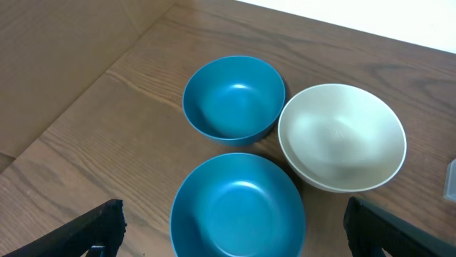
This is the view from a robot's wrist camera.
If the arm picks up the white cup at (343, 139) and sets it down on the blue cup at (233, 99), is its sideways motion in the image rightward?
No
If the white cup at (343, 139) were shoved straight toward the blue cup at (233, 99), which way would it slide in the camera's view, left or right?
Left
